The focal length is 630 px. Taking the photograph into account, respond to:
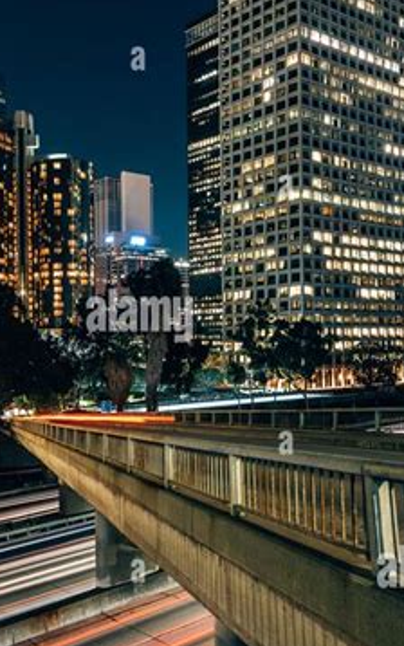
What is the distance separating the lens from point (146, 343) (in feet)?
253

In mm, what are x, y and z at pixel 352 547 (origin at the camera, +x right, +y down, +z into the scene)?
(1409, 2161, 6022)

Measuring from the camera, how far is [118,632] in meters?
25.8

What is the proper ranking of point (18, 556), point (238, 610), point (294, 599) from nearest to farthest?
point (294, 599)
point (238, 610)
point (18, 556)

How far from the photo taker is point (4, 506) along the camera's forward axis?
45.8 m

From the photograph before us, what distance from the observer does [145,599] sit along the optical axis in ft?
96.0

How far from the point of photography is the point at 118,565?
30.3 m

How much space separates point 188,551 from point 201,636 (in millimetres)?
18564

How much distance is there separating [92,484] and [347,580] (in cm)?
1431

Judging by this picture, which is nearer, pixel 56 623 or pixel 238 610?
pixel 238 610

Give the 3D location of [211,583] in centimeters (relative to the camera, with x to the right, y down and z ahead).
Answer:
(13, 394, 924)

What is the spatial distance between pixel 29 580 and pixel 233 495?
26.7 meters

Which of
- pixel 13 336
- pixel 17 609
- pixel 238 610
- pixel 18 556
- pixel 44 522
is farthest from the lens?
pixel 13 336

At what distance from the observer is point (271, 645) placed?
7.33 metres

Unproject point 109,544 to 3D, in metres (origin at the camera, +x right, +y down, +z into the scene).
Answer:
(-4.62, 11.06, 30.20)

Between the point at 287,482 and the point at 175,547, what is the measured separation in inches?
168

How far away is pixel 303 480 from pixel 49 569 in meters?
29.7

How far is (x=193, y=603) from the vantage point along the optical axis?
29186 mm

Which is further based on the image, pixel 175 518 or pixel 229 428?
pixel 229 428

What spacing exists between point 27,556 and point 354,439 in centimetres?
2484

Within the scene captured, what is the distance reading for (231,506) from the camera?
8.67 meters

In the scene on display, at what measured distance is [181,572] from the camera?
1059 cm
